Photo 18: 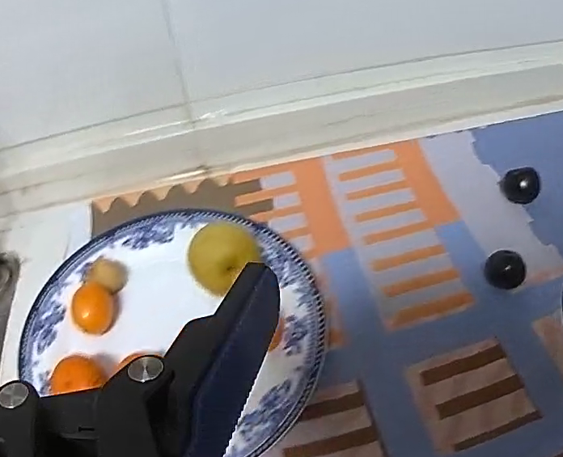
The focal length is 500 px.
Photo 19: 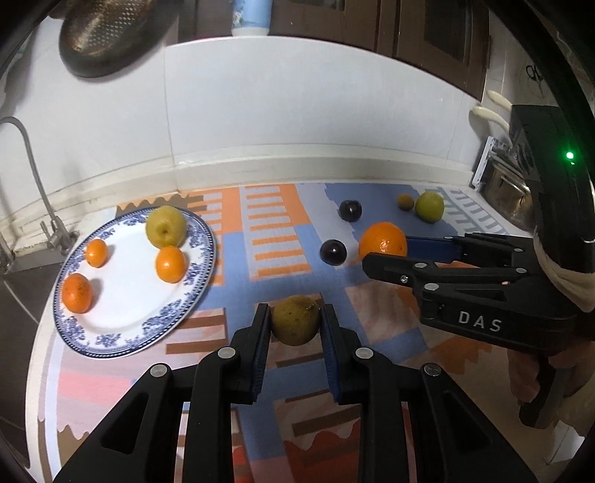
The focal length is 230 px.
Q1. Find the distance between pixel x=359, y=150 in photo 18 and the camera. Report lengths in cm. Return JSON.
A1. {"answer_cm": 43.0}

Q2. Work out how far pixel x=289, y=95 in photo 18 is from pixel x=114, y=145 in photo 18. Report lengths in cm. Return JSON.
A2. {"answer_cm": 16.7}

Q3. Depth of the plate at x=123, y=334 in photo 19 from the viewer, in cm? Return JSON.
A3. {"answer_cm": 14.7}

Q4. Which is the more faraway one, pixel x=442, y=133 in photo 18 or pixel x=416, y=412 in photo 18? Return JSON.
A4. {"answer": "pixel x=442, y=133 in photo 18"}

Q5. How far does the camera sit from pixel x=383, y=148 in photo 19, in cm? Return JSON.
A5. {"answer_cm": 39.4}

